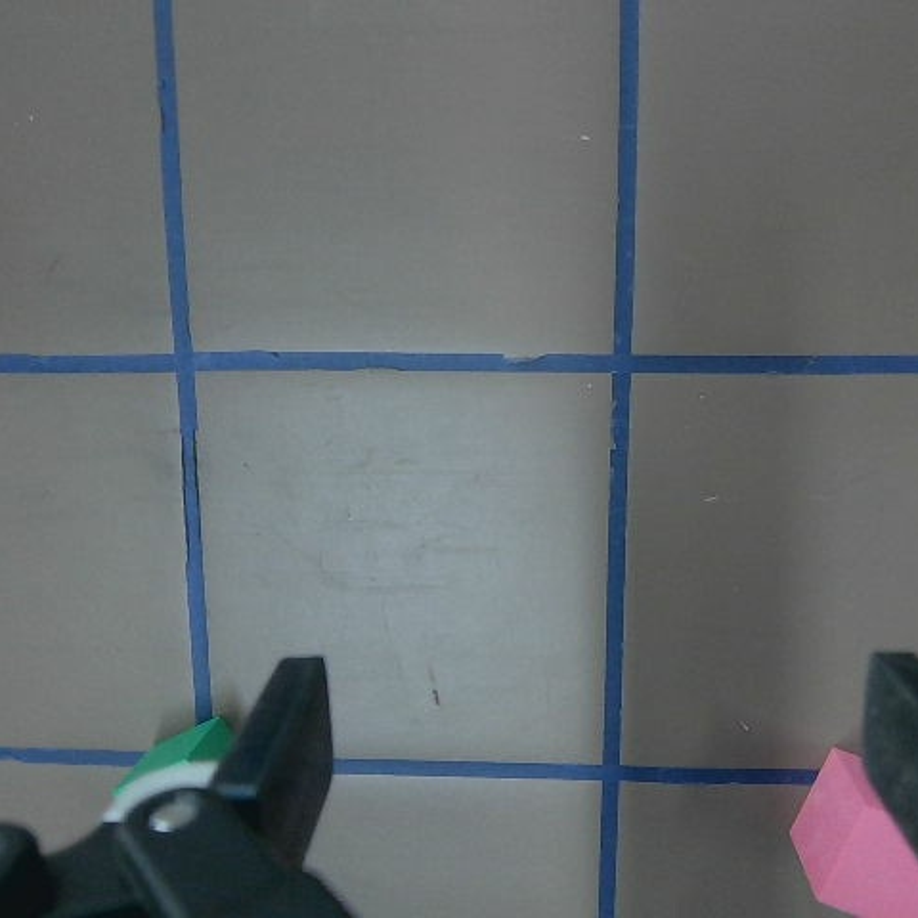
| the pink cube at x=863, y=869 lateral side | right |
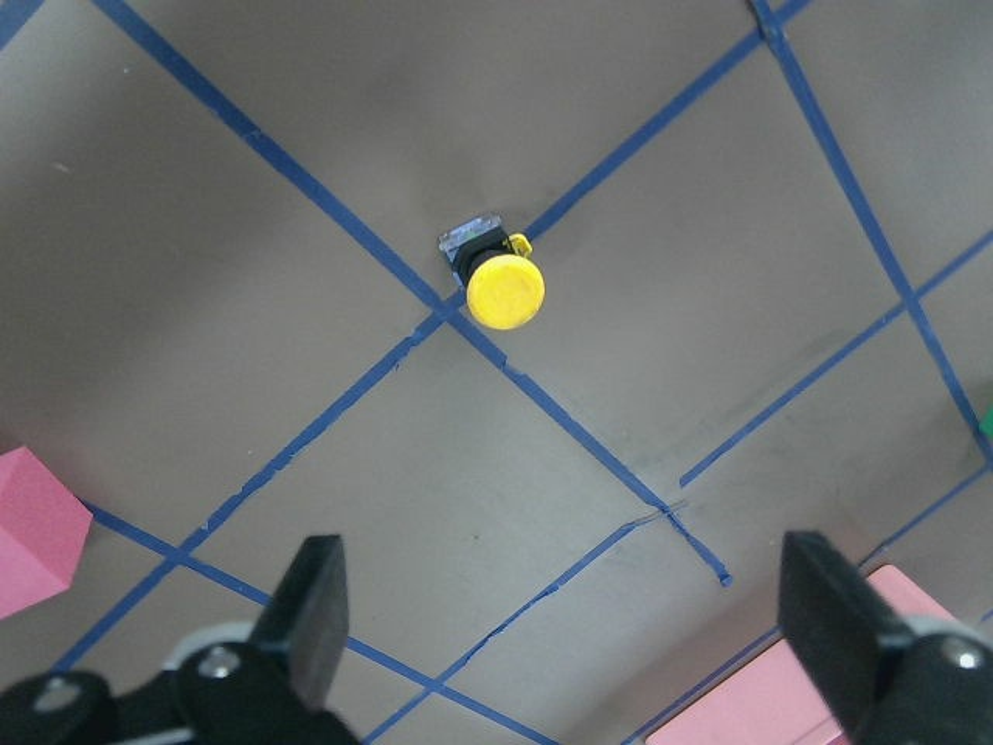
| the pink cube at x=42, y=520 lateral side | left |
